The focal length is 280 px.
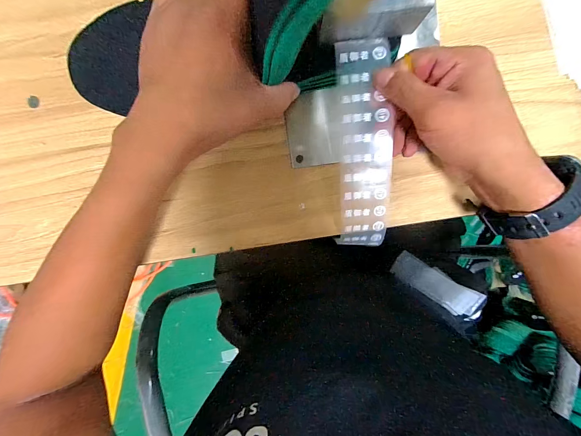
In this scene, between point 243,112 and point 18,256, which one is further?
point 18,256

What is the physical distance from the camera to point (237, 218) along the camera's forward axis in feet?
0.854

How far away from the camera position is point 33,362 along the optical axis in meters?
0.201

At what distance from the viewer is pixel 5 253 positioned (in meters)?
0.272

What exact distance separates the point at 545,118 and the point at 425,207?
0.131m

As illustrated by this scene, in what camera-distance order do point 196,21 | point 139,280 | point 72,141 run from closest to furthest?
point 196,21
point 72,141
point 139,280

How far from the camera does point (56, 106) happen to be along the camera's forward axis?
253 mm

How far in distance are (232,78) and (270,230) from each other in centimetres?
13.4

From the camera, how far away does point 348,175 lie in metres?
0.237

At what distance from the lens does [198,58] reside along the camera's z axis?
0.158 meters

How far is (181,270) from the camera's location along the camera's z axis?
108.3 centimetres

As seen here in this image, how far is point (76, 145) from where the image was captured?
0.843ft

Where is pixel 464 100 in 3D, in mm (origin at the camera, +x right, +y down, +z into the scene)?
(109, -74, 173)

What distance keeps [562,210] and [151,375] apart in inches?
17.81

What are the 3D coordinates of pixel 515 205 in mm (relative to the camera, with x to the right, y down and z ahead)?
(153, -9, 188)

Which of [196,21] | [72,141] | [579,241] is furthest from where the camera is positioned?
[72,141]

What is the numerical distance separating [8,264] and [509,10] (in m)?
0.523

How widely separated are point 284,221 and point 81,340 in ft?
0.617

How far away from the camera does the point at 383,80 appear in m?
0.208

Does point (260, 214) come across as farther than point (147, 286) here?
No

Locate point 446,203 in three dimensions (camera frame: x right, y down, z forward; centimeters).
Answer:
(14.5, -1.4, 25.7)

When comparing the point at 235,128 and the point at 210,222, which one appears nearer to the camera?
the point at 235,128

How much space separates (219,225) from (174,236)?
1.71 inches
